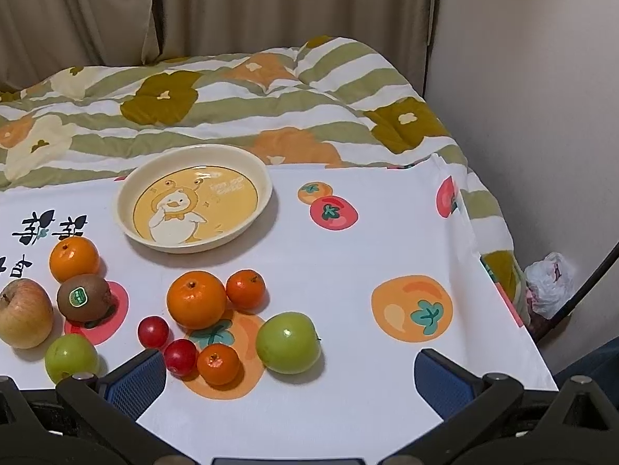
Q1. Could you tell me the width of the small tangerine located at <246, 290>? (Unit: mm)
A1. 38

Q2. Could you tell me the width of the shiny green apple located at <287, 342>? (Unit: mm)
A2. 54

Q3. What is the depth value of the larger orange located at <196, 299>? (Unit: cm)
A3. 35.4

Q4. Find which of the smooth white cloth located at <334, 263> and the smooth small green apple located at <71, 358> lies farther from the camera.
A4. smooth white cloth

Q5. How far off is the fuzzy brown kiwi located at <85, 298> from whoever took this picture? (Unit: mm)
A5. 359

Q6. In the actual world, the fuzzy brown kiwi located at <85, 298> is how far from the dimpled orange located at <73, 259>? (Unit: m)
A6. 0.056

